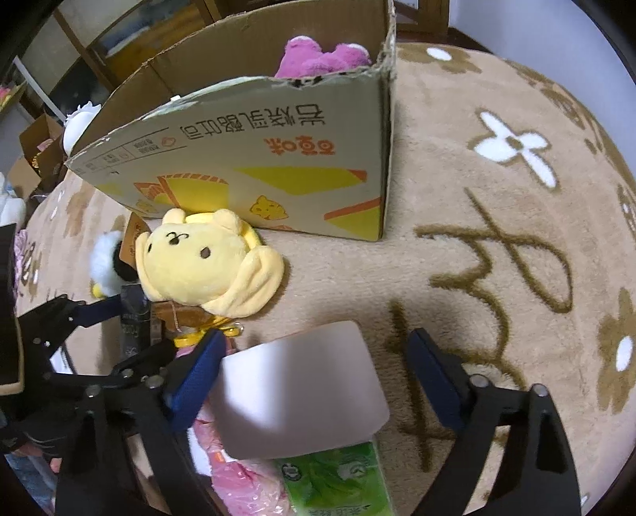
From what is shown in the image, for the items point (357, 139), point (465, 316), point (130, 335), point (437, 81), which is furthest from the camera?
point (437, 81)

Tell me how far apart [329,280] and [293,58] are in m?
0.153

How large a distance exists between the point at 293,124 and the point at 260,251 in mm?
78

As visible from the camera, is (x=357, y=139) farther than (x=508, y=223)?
No

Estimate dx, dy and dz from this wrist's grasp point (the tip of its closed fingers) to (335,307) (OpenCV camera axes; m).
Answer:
(0.009, -0.011, 0.010)

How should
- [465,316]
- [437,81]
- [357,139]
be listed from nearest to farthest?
[357,139], [465,316], [437,81]

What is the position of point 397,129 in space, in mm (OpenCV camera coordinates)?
(65, -110, 171)

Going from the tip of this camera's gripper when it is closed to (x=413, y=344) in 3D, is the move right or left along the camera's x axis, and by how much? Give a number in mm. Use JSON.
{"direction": "right", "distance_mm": 42}

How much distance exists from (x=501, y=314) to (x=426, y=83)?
0.231 meters

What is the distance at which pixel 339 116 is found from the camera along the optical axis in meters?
0.061

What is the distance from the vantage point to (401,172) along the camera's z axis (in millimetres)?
158

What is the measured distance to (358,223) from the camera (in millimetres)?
127

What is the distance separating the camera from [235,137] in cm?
7.7

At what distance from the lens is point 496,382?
0.101 meters

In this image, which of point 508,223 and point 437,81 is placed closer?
point 508,223

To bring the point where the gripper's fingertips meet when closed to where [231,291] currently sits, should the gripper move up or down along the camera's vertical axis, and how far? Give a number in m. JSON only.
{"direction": "up", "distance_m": 0.021}

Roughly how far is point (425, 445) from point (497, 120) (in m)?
0.269

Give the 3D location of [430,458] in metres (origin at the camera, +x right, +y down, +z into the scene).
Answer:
(0.066, 0.114, 0.098)

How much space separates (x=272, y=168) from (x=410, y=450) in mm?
163

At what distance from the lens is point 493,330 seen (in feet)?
0.367

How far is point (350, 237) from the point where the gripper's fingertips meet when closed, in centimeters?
5.8

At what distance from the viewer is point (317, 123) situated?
0.065 meters

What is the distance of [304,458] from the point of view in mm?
92

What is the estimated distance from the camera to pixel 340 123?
2.52 inches

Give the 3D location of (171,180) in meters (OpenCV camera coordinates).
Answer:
(-0.082, -0.047, 0.116)

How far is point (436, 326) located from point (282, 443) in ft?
0.324
